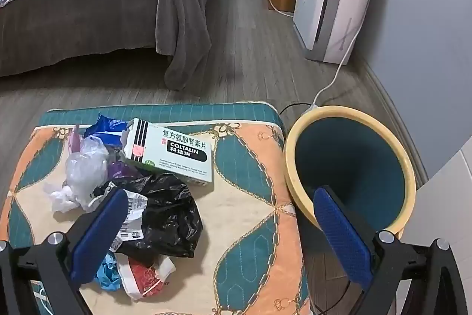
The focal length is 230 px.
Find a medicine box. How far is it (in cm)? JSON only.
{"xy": [171, 155], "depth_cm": 31.3}
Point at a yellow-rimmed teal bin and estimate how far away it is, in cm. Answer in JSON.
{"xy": [351, 170], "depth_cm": 46.6}
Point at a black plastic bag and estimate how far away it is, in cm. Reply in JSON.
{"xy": [168, 218], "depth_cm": 25.6}
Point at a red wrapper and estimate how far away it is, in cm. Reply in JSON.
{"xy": [145, 279], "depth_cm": 22.5}
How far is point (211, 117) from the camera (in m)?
0.41
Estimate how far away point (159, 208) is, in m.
0.26
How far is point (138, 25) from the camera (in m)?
0.70
